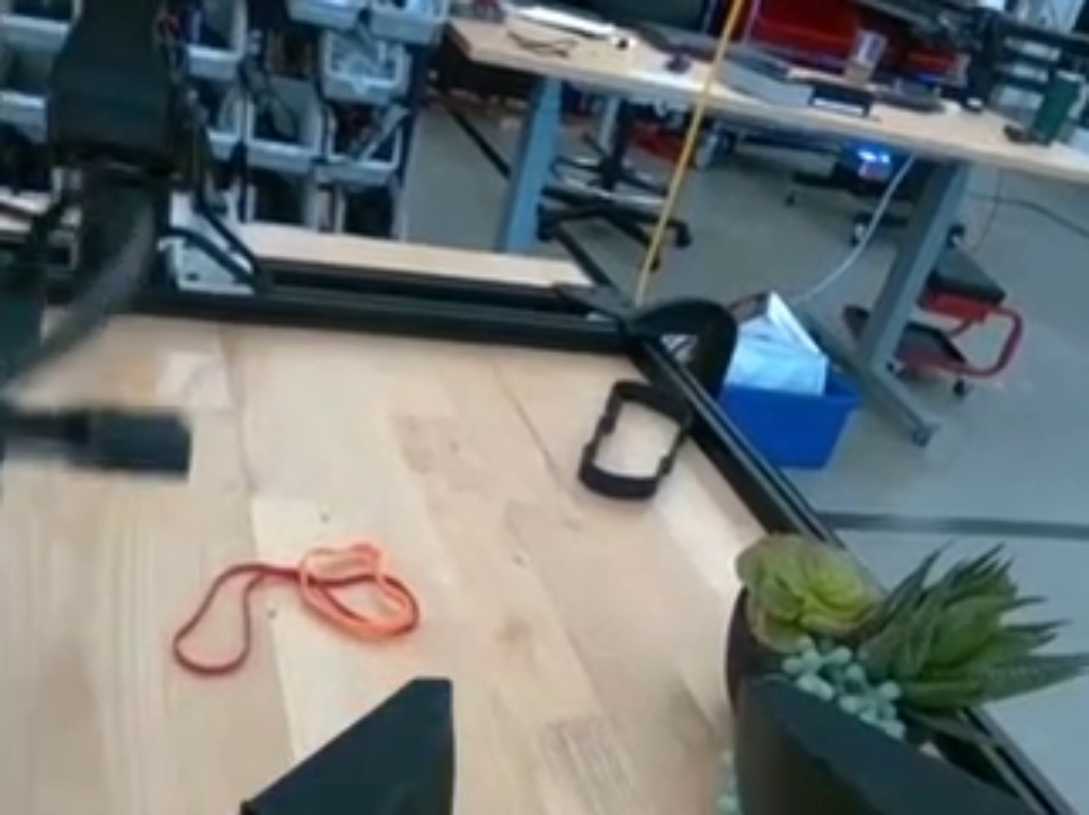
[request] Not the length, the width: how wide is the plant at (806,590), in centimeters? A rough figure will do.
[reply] 5cm
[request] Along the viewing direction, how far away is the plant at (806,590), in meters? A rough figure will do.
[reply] 0.45m
